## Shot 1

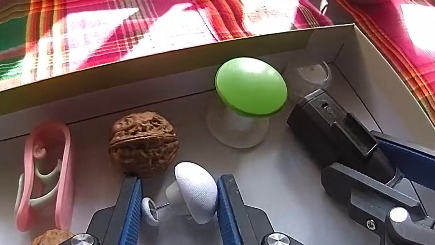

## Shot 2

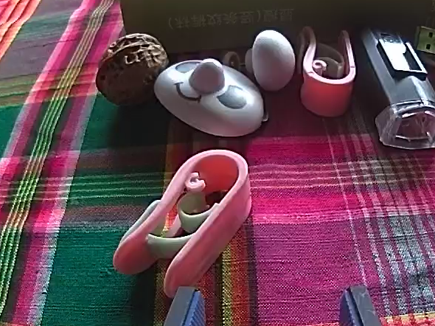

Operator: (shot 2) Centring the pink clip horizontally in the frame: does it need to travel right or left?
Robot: Left
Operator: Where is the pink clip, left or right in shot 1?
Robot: Left
